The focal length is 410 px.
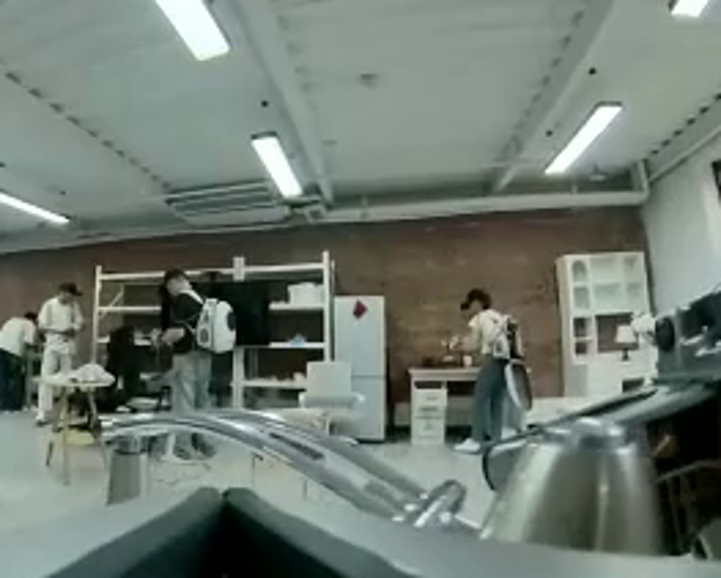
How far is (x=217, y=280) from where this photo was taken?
4.359 m

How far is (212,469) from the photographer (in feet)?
9.362

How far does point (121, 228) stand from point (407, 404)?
3.977 m

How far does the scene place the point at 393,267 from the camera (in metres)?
4.766

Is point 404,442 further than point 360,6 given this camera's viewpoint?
Yes

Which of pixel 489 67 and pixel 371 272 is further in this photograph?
pixel 371 272

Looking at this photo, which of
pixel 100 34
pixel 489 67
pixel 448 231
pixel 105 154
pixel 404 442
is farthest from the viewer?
pixel 448 231

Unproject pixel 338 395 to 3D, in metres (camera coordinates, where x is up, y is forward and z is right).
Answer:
(-1.036, 4.018, -0.184)

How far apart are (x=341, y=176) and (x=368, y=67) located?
1798 millimetres

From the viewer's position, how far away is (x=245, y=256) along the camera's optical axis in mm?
4648

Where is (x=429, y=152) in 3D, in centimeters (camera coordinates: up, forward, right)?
(135.1, 417.4, 72.3)

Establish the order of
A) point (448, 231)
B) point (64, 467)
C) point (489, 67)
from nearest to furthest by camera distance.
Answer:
point (64, 467), point (489, 67), point (448, 231)

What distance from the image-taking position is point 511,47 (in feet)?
8.617

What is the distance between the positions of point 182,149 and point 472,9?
274.2 centimetres

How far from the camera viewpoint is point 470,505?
2632 mm

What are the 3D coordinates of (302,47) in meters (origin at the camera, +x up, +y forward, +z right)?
(1.536, 2.409, -0.286)

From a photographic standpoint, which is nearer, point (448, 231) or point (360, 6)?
point (360, 6)

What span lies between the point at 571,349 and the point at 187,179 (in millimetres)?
4625

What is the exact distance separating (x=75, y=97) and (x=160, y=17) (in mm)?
1130

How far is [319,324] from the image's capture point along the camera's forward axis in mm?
4472

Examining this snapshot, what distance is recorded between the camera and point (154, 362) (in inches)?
161.48

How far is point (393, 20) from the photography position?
2269 mm

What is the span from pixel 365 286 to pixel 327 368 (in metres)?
1.100
